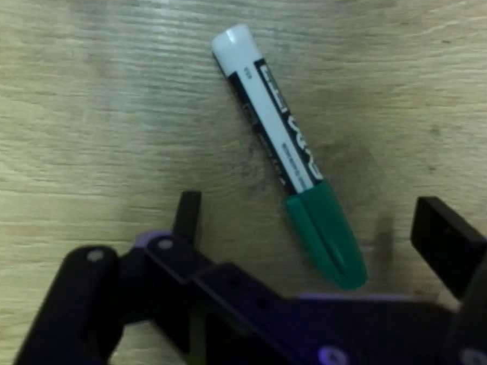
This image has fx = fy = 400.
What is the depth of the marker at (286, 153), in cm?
17.4
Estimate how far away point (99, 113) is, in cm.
18.4
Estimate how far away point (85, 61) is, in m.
0.182
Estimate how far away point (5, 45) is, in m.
0.181
